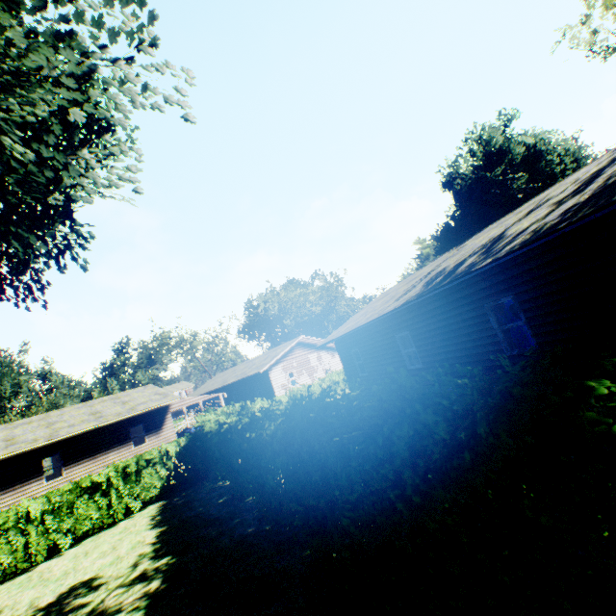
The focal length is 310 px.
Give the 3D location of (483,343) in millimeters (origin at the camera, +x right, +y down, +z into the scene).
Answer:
(5525, 1105, 9688)

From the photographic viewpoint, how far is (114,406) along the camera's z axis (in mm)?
24125

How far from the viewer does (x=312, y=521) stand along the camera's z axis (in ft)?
16.2

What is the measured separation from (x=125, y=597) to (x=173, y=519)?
13.7ft

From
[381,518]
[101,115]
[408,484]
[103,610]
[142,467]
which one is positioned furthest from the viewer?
[142,467]

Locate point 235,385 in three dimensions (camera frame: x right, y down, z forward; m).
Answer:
(-8.05, 8.58, 34.12)

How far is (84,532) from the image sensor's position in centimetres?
1281

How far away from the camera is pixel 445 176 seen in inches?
2478

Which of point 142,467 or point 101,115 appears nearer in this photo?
point 101,115

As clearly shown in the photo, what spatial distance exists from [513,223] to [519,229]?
187 centimetres

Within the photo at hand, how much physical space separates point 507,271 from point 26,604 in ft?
52.6

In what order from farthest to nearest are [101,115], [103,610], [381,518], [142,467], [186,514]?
[142,467] → [186,514] → [101,115] → [103,610] → [381,518]

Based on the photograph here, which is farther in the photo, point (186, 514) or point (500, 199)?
point (500, 199)

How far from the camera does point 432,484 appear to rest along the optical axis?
2.82 metres

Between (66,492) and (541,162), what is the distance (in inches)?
2877

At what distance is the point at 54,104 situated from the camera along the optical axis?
26.3 feet

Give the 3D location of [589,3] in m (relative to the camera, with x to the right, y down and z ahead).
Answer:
(18.32, -19.83, 20.05)

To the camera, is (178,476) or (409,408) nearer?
(409,408)

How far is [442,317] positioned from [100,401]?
27566 millimetres

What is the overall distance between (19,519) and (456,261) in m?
18.4

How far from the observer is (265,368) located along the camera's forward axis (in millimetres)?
28672

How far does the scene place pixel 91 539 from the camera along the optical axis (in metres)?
12.1

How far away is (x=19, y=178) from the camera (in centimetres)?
786
